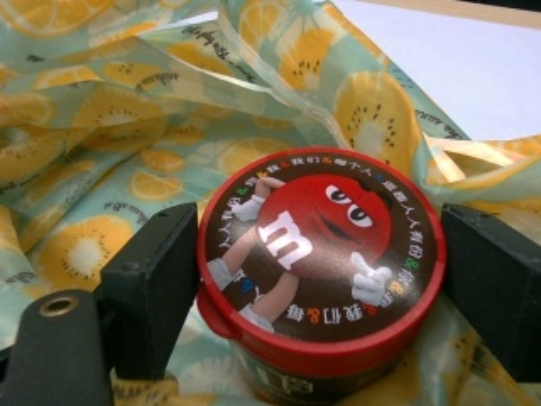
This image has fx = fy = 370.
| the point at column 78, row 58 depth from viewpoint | 174 mm. |
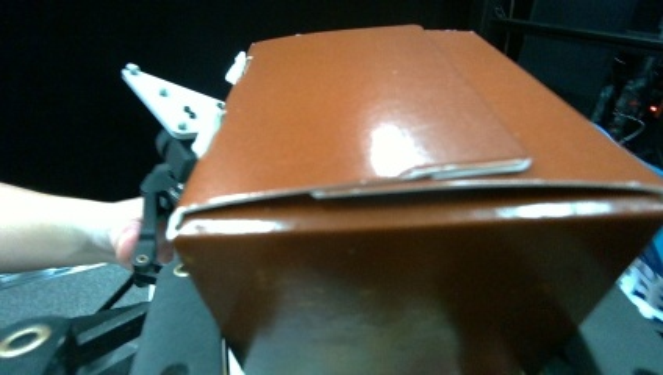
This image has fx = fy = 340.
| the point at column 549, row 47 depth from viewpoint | 1315 mm. |
